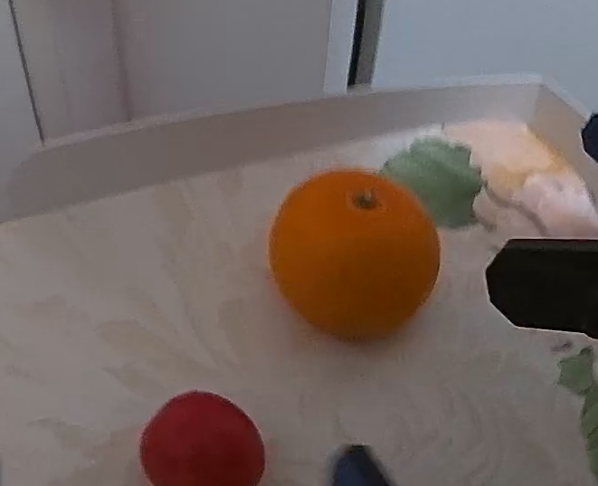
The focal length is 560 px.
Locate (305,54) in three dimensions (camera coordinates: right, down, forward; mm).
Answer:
(8, -116, 334)

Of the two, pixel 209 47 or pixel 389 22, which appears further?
pixel 209 47

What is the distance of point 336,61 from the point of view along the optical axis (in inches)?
12.43

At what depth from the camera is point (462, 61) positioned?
0.355 metres

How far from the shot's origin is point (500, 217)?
0.247 metres

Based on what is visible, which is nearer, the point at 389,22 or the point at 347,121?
the point at 347,121

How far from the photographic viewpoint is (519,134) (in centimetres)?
28.3

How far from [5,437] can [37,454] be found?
0.041 ft

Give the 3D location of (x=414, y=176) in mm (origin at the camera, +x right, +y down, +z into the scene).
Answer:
(54, -31, 252)

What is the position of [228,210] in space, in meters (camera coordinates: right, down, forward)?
(-0.028, -0.013, 0.222)

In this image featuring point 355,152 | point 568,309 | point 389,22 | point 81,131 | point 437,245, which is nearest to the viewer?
point 568,309

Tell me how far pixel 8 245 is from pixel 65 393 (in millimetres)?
72

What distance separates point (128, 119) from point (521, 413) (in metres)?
1.138

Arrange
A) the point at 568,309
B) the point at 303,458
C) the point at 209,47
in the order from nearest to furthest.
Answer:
the point at 568,309
the point at 303,458
the point at 209,47

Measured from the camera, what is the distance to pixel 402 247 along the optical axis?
171 mm

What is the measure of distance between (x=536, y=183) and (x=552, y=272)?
0.586 ft

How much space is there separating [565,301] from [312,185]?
0.098 meters

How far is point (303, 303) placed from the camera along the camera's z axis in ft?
0.578

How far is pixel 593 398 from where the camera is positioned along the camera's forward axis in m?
0.185

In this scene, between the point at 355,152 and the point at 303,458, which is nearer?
the point at 303,458

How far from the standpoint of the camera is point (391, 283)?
0.556 ft

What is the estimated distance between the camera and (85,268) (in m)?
0.195

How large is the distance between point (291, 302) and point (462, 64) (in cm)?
25.2
